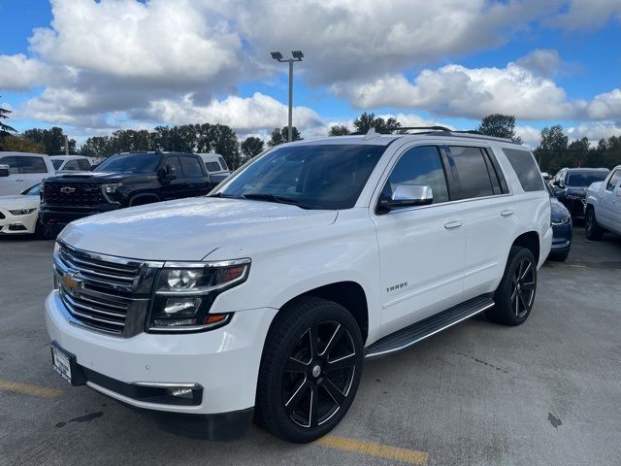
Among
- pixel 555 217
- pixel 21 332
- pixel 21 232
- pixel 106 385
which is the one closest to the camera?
pixel 106 385

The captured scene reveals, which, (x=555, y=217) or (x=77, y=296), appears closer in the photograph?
(x=77, y=296)

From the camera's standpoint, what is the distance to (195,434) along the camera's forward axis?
8.20ft

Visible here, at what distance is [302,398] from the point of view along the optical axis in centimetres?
297

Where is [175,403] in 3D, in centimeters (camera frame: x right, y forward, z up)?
(-67, 245, -84)

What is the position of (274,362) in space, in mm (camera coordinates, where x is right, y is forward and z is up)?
(-192, 2623, -683)

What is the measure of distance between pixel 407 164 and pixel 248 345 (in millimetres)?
2016

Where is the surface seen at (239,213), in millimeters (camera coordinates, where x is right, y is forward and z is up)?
(-459, 3203, 128)

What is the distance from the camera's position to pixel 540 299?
21.1 feet

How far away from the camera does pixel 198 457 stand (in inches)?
114

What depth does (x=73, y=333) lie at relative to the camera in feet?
8.93

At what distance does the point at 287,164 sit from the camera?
4188 mm

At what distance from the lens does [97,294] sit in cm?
264

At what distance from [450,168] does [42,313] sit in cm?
453

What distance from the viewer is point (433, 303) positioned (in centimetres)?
390

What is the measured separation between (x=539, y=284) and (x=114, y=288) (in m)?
6.35

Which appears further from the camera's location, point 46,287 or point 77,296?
point 46,287

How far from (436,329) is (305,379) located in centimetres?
134

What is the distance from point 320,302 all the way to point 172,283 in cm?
89

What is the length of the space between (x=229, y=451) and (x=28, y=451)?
45.9 inches

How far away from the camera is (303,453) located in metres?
2.93

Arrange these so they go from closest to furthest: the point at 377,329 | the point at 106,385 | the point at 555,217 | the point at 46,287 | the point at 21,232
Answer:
the point at 106,385 < the point at 377,329 < the point at 46,287 < the point at 555,217 < the point at 21,232

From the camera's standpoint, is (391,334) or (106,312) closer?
(106,312)
